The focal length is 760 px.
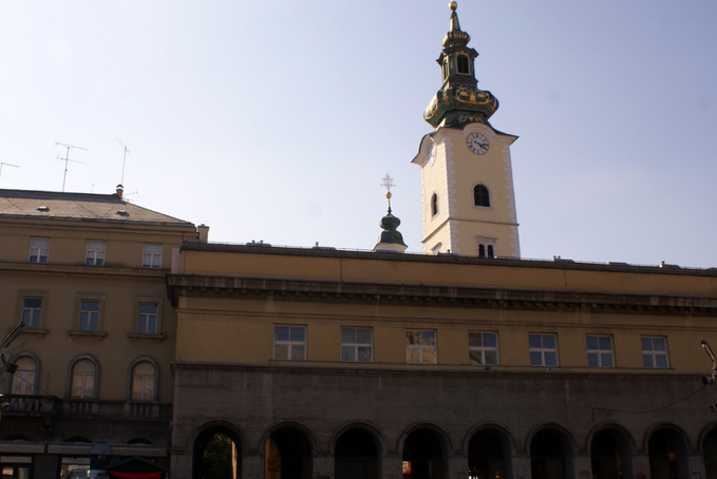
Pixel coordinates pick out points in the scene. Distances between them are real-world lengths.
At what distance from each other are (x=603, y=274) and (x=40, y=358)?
26.7 m

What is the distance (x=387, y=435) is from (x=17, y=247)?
20.5m

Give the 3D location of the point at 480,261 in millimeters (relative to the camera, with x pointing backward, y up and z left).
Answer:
(-34506, -984, -5522)

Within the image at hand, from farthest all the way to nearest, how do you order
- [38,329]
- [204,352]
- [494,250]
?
1. [494,250]
2. [38,329]
3. [204,352]

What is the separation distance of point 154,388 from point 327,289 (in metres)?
10.7

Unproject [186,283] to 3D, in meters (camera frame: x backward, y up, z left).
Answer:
(-30.45, -1.78, 7.00)

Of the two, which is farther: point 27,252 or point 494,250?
point 494,250

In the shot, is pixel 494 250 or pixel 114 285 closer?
pixel 114 285

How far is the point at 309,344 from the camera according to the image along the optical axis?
31.2 metres

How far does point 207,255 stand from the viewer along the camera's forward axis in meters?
31.7

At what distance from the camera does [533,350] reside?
33539 mm

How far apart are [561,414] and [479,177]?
3182cm

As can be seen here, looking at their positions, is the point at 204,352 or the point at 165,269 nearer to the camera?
the point at 204,352

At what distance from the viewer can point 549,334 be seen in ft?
112

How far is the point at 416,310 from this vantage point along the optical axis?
32637 millimetres

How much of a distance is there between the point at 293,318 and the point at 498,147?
3696 centimetres

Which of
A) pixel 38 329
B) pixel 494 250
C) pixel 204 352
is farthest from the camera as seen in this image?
pixel 494 250

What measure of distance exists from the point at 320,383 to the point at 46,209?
18.5m

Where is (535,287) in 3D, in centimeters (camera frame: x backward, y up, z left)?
(-3456, -217, -799)

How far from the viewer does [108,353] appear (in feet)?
117

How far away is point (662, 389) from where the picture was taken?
112 feet

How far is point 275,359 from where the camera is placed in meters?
30.8

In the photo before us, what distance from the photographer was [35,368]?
3495cm
